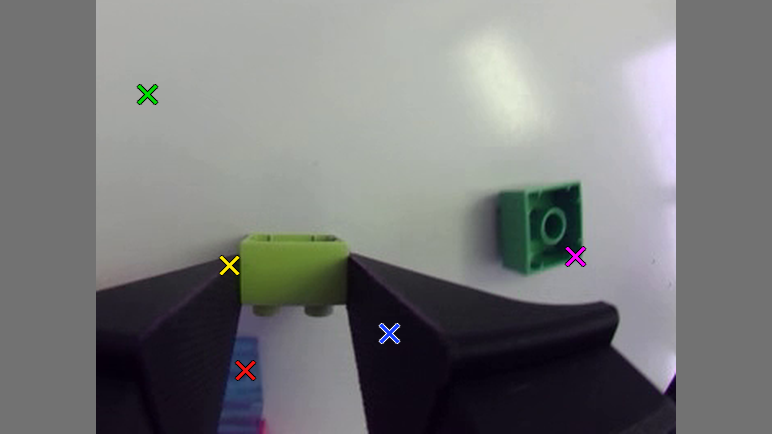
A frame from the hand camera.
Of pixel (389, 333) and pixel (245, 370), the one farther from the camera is pixel (245, 370).
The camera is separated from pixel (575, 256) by 138 millimetres.
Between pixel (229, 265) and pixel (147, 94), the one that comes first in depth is pixel (229, 265).
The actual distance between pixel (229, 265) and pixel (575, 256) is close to 128 millimetres.
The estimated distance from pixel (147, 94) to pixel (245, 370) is 116 millimetres.
